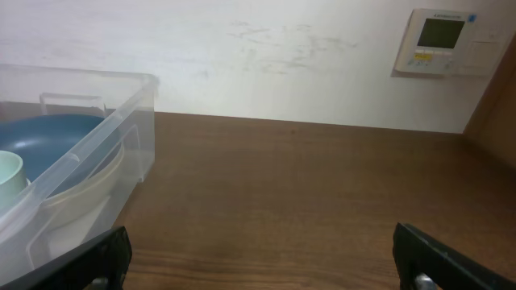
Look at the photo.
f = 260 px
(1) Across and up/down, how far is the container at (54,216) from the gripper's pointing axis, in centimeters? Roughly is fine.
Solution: 14 cm left, 5 cm down
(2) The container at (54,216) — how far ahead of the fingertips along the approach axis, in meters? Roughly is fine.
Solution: about 0.07 m
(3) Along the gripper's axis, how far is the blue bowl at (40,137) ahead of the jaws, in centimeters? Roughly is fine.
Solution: about 27 cm
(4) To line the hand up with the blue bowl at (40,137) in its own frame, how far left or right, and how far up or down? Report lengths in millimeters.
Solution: 315 mm left, 77 mm down
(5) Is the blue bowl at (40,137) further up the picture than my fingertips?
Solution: yes
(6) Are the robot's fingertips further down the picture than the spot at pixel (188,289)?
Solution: no
